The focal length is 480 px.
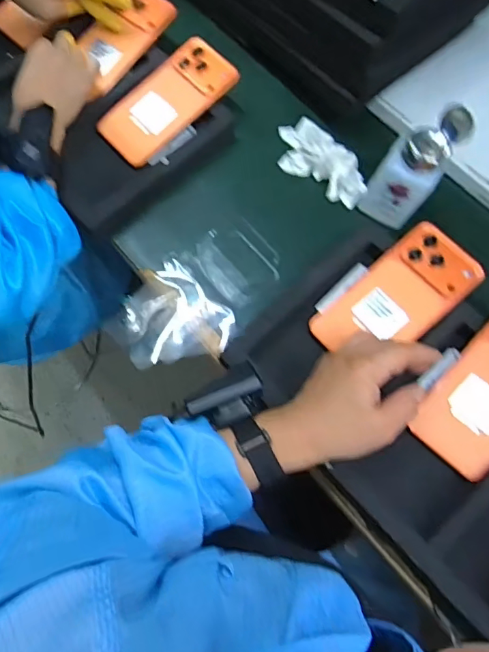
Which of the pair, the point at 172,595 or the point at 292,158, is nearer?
the point at 172,595

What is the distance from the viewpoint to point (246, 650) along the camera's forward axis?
0.793ft

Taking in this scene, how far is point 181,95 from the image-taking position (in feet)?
1.792

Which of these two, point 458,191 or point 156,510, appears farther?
point 458,191

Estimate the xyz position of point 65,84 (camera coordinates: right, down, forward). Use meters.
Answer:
(-0.197, -0.265, 0.487)

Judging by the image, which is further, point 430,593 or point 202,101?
point 202,101

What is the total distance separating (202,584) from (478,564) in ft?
0.905

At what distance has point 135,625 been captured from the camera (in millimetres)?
229

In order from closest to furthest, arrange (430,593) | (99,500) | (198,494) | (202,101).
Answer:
(99,500), (198,494), (430,593), (202,101)

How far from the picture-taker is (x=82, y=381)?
1.170 m

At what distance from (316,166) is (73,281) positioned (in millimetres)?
380

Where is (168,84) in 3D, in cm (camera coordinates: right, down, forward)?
(-9.3, -28.6, 54.8)

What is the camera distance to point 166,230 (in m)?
0.535

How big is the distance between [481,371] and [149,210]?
0.374 m

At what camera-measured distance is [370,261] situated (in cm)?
52.4

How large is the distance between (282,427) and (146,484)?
12.1 centimetres

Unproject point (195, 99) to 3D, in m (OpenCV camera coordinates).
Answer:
(-0.061, -0.264, 0.545)

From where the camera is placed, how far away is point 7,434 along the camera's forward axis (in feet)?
3.596

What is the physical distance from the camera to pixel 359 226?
555 millimetres

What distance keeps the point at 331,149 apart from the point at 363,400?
32.8 cm

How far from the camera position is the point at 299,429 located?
40.6 centimetres

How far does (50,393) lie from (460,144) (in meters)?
1.019

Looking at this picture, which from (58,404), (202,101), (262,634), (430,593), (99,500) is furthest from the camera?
(58,404)
